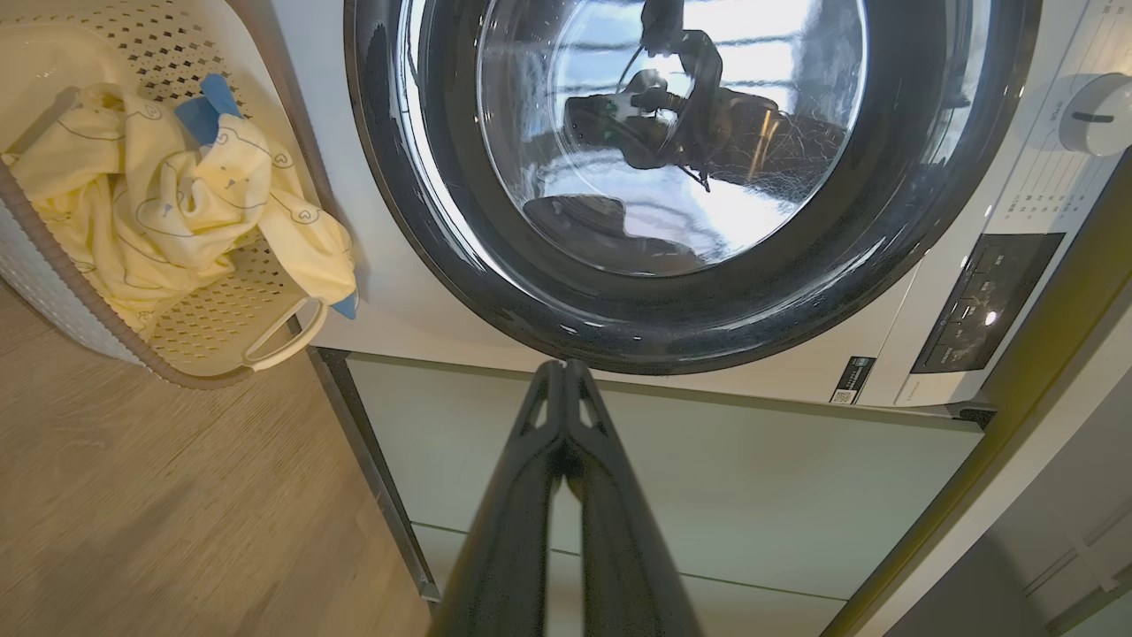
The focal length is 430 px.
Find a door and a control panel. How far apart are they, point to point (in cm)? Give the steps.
Door: pixel (672, 178), depth: about 38.2 cm
Control panel: pixel (982, 304), depth: about 37.2 cm
Offset in the image plane: about 30.0 cm
Depth offset = 38.2 - 37.2 = 1.0 cm
Total distance = sqrt(offset in the image plane^2 + depth offset^2) = sqrt(30.0^2 + 1.0^2) = 30.0 cm
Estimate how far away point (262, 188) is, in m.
0.359
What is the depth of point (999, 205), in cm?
32.5
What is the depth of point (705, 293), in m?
0.405
